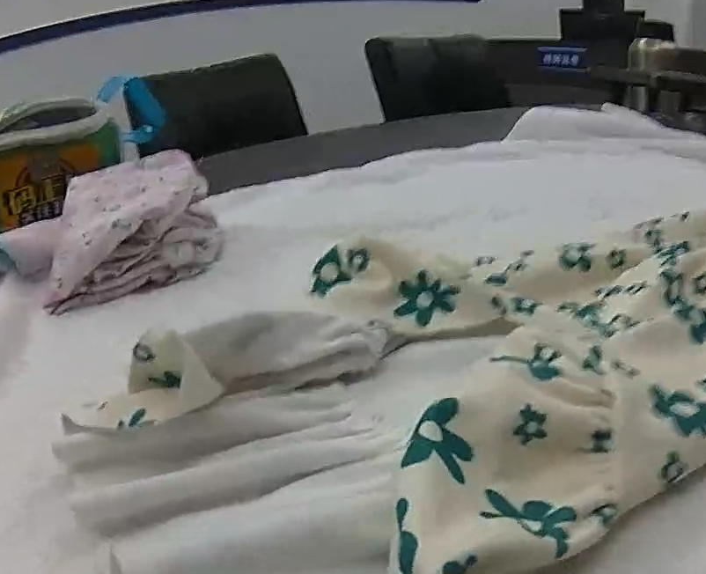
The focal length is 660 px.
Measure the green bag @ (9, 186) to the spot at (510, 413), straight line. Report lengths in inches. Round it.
approx. 24 inches
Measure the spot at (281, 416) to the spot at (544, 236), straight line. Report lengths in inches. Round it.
approx. 13 inches
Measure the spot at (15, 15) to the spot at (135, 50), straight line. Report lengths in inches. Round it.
approx. 21 inches
